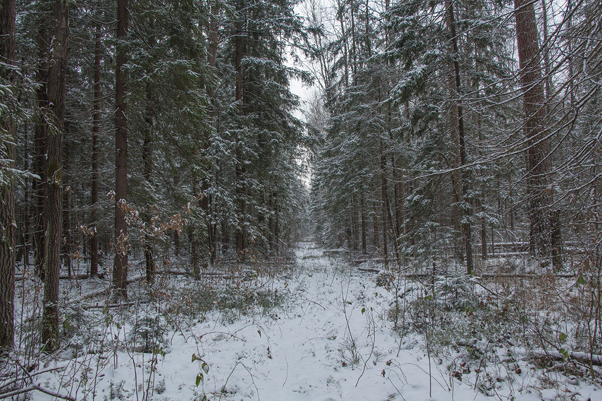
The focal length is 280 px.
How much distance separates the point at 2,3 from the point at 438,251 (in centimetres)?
1020

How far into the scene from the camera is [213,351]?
4.43 m

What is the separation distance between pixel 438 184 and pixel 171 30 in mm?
7707

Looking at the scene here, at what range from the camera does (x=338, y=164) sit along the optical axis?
14.2 metres

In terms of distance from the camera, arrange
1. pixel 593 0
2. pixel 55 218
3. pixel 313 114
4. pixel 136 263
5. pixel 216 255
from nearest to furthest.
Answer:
pixel 593 0
pixel 55 218
pixel 216 255
pixel 136 263
pixel 313 114

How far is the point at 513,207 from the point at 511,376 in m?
1.99

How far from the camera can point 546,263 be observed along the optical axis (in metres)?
5.24

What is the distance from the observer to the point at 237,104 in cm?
1196

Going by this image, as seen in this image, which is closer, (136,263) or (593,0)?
(593,0)

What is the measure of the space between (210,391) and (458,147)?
809 centimetres

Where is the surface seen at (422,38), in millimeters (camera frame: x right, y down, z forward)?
(3514, -4692, 8204)

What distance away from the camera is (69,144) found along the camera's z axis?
12.5m

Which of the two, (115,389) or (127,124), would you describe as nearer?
(115,389)

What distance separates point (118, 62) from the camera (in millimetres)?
6944

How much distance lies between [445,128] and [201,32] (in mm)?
7398

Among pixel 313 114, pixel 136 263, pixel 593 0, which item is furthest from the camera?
pixel 313 114

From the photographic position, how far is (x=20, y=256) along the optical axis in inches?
621

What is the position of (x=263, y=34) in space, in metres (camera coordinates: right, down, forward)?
(-1.70, -7.61, 12.95)

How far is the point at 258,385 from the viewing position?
3607mm

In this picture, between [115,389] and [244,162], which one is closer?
[115,389]

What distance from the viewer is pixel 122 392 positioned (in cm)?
322

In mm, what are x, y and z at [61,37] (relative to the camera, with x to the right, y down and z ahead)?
(-3529, -2394, 4164)

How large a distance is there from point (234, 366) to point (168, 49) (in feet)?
22.8
